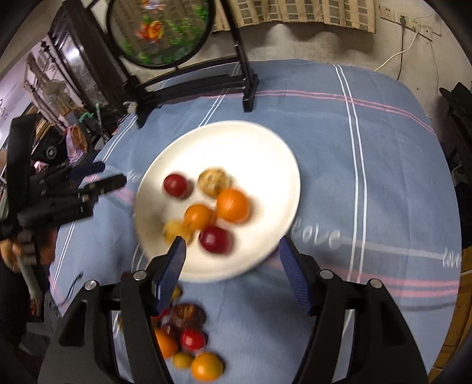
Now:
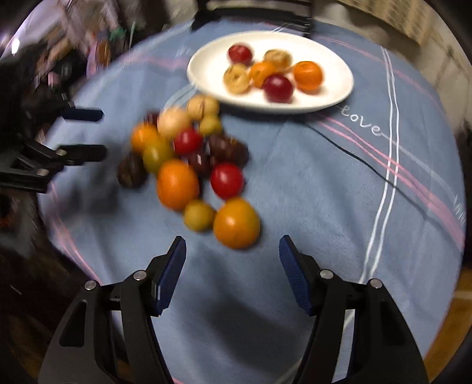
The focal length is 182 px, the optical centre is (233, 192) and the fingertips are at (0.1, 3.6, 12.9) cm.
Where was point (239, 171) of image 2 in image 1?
[199, 331]
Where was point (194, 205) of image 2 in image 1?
[176, 357]
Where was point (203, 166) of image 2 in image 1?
[173, 334]
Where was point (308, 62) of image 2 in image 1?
[233, 197]
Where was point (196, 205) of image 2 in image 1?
[178, 354]
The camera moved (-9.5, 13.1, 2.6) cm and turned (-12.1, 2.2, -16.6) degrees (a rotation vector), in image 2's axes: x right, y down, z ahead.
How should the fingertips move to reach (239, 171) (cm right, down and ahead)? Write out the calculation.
In image 1: (199, 331)
Lens distortion: too large to triangulate
Estimated depth ≈ 16.1 cm
Right of the camera = (x - centre x) × depth / focal length = (239 - 233) × 16.1 / 182 = 0.5 cm
Down from the camera = (y - centre y) × depth / focal length = (171 - 192) × 16.1 / 182 = -1.9 cm
Offset = (right, down, depth) - fingertips = (0.5, -1.9, 16.1) - (0.1, 3.6, 12.9) = (0.4, -5.5, 3.2) cm
Is that point where the fingertips would close? no
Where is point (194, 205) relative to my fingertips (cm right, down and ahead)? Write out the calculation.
In image 1: (176, 357)
Lens distortion: too large to triangulate
Estimated depth ≈ 15.3 cm
Right of the camera = (x - centre x) × depth / focal length = (194 - 233) × 15.3 / 182 = -3.3 cm
Down from the camera = (y - centre y) × depth / focal length = (205 - 192) × 15.3 / 182 = 1.1 cm
Offset = (right, down, depth) - fingertips = (-3.3, 1.1, 15.3) - (0.1, 3.6, 12.9) = (-3.4, -2.5, 2.4) cm
Is that point where the fingertips would close? no
